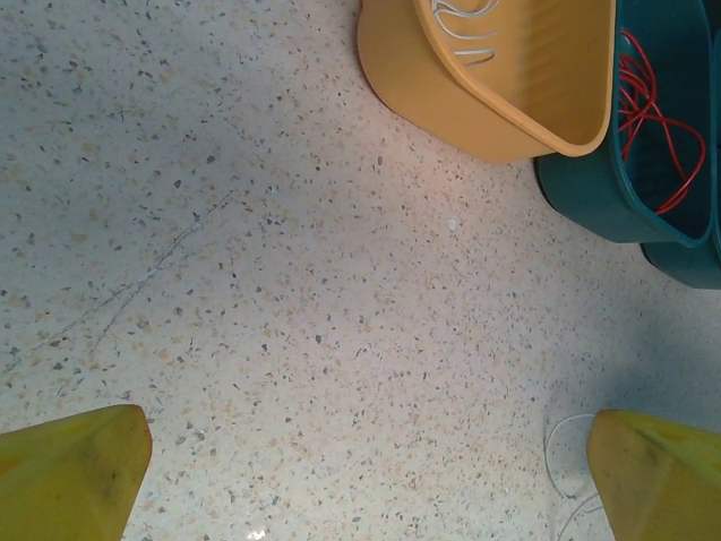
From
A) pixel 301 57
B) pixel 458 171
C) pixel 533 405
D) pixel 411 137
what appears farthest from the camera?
pixel 533 405

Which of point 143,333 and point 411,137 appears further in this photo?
point 411,137

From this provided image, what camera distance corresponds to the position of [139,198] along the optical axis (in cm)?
17.6

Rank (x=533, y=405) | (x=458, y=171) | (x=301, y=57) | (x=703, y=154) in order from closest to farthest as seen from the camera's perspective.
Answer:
(x=301, y=57), (x=458, y=171), (x=533, y=405), (x=703, y=154)

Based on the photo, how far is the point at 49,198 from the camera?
15.9 cm

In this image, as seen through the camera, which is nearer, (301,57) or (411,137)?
(301,57)

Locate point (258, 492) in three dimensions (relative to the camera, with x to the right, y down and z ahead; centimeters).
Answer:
(-4.5, 9.8, 19.3)

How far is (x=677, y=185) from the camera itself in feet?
1.23

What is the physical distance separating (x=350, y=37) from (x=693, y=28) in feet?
1.17

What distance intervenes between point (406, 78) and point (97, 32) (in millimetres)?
135

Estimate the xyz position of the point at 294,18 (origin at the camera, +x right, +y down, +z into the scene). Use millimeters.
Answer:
(-34, -129, 225)

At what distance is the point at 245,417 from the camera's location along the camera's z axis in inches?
7.56

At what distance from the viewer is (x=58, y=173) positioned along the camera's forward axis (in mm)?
161

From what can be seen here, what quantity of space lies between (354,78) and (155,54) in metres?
0.10

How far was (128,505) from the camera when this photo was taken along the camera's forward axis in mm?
88

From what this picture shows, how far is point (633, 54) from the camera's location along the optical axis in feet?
1.37

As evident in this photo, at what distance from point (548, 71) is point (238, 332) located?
275 mm

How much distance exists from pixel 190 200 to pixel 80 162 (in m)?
0.04

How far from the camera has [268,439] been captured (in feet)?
0.65

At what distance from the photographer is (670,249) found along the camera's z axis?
1.296 feet

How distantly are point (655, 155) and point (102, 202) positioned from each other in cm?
43.9

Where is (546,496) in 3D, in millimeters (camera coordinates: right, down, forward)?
(130, 158, 305)

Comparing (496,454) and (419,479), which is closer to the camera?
(419,479)
